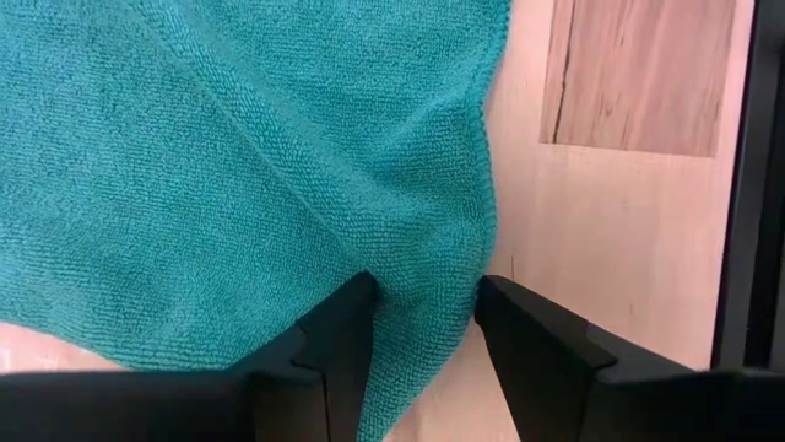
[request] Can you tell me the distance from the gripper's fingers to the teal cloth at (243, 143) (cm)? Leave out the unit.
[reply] 6.7
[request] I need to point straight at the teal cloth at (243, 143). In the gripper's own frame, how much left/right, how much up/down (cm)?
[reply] 5.2 left and 3.9 up
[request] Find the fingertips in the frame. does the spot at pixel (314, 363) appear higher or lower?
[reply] lower
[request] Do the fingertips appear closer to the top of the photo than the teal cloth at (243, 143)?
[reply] no
